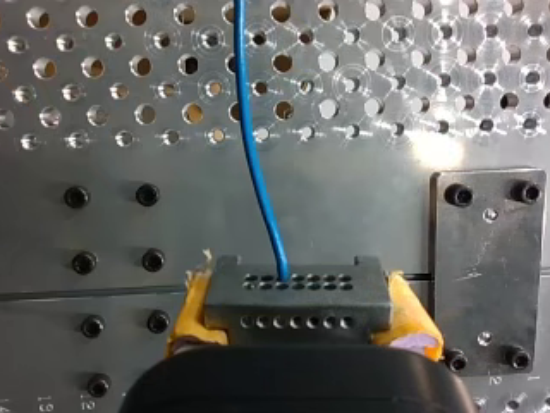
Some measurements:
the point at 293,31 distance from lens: 9 inches
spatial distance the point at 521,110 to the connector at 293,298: 7 inches
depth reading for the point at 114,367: 10 inches
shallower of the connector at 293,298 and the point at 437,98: The connector at 293,298
